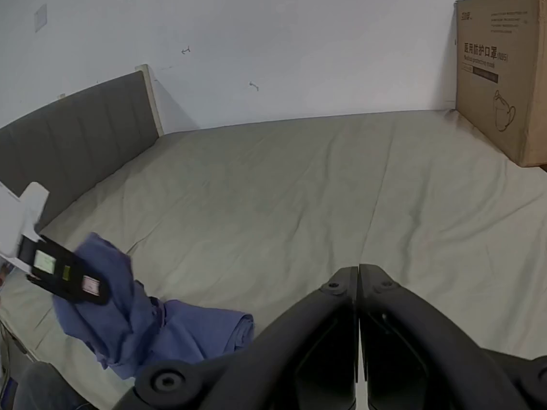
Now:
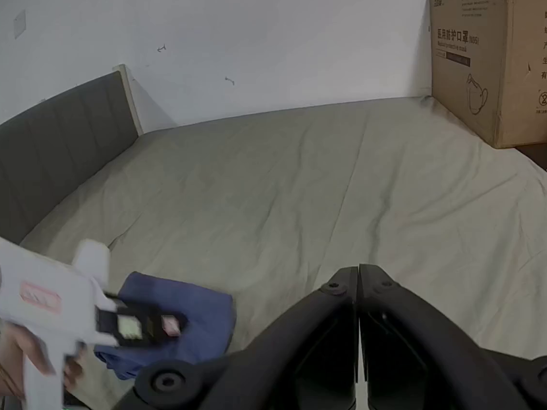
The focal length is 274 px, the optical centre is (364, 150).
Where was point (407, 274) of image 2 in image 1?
[438, 292]
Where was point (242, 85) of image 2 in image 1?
[267, 91]
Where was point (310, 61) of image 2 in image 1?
[336, 70]
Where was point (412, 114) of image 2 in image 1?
[438, 129]
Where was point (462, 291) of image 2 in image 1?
[491, 311]
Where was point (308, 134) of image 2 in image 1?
[334, 144]
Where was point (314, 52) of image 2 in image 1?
[340, 61]
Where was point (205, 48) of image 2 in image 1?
[230, 53]
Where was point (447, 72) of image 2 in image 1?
[474, 87]
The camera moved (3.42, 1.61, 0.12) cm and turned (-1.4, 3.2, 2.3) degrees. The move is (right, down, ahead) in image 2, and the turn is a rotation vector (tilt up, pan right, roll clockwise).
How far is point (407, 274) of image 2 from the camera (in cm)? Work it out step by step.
Match in image 1: (438, 292)
Lens distortion: too large to triangulate
Depth ≈ 36.7 cm
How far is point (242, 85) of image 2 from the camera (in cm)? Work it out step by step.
Match in image 1: (267, 91)
Lens distortion: too large to triangulate
Depth ≈ 114.3 cm
